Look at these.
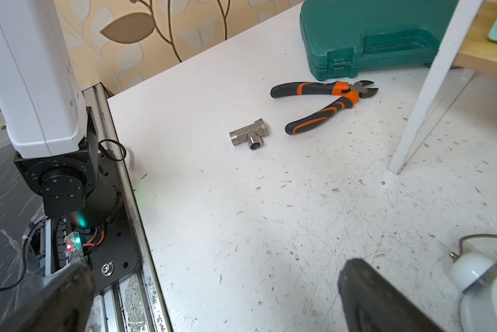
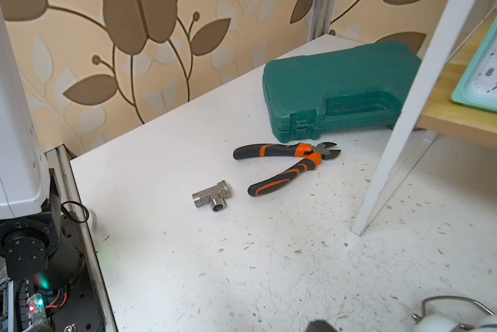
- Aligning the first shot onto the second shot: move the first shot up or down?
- Down
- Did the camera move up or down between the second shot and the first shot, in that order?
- Down
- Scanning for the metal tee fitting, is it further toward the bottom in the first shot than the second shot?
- No
